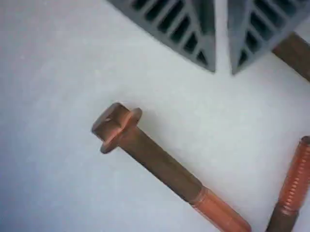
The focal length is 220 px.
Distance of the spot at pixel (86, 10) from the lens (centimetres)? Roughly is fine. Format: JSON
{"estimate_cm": 21}
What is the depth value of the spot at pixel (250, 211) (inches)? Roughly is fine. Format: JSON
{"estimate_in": 7}
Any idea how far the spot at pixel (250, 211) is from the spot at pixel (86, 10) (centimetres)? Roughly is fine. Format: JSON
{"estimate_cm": 22}
